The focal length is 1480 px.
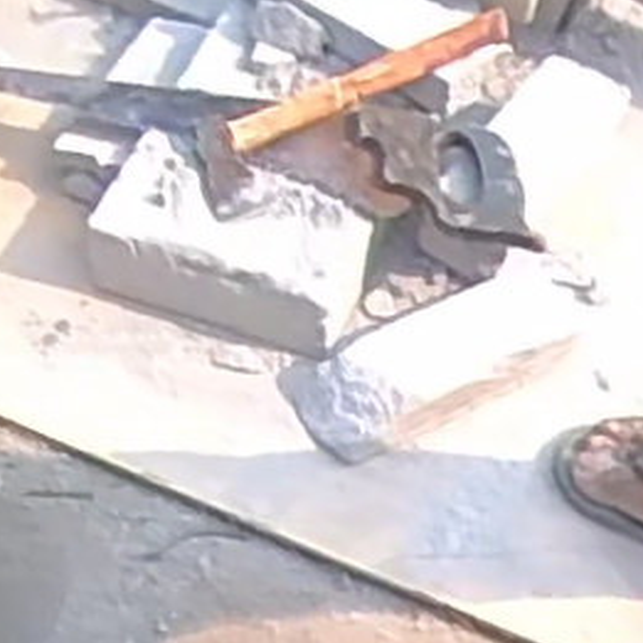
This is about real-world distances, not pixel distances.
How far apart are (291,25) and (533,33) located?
238 millimetres

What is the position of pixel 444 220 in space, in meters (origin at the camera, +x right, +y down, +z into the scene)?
(0.094, -0.077, 1.158)

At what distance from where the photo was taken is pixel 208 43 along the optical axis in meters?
1.33

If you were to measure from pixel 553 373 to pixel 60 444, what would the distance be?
14.96 inches

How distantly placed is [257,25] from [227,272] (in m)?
0.27

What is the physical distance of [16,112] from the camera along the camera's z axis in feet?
4.29

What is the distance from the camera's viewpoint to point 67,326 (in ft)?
3.93

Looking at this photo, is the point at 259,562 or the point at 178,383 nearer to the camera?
the point at 259,562

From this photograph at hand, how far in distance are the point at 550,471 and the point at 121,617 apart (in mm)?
333

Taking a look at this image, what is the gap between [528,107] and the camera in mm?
1274

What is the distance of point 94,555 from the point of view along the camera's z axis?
1.07 metres

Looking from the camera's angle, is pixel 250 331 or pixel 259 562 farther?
pixel 250 331

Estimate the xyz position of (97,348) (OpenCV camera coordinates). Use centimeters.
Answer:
(-18.0, 2.2, 118.3)

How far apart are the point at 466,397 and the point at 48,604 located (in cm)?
34.5

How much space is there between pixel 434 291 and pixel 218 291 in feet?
0.61

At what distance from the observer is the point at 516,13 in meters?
1.35

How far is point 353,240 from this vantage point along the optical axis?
1137 millimetres

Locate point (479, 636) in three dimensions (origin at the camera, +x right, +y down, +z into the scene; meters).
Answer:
(0.108, 0.216, 1.020)

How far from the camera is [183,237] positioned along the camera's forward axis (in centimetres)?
115.8

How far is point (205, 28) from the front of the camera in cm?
136.5
